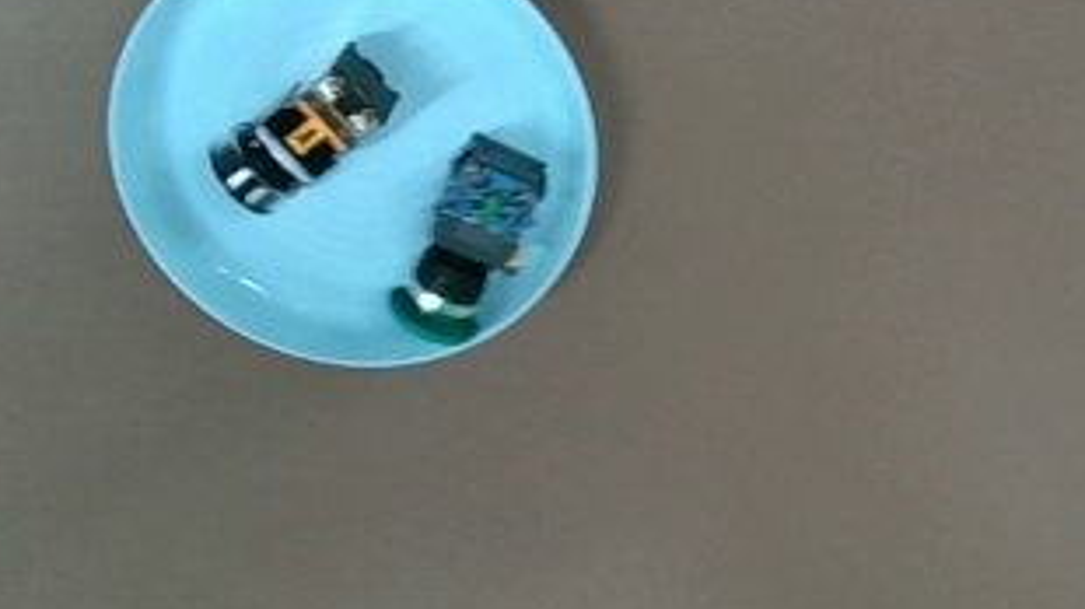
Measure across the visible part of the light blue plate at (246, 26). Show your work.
Actual size ≈ 18.6 cm
Edge pixels: (110, 143), (596, 143)
Apparent size = 596 - 110 = 486 px
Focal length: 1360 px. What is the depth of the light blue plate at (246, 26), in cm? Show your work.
Distance = focal length · actual size / apparent size = 1360 · 18.6 / 486 = 52.0 cm
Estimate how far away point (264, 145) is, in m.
0.493
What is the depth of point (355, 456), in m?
0.595
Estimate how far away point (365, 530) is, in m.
0.611
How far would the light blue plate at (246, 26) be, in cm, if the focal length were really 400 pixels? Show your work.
Distance = focal length · actual size / apparent size = 400 · 18.6 / 486 = 15.3 cm
